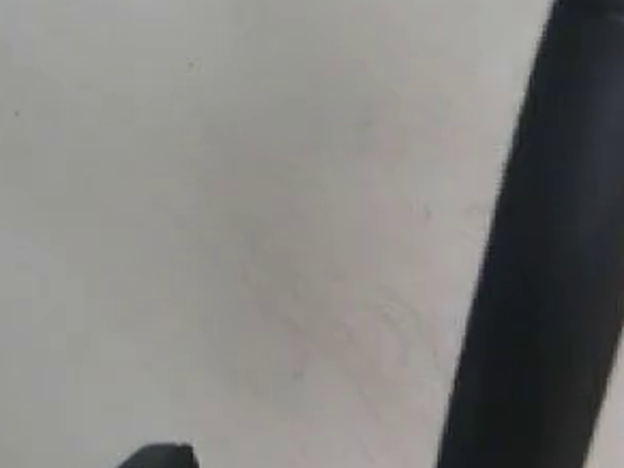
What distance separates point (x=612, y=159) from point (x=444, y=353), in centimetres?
about 22.0 cm

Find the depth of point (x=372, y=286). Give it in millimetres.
about 332 mm

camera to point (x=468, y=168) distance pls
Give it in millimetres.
about 328 mm

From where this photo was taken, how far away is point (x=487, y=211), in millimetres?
about 317 mm

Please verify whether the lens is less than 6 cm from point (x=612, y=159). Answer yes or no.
no

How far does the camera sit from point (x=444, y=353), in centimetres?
about 30.5 cm

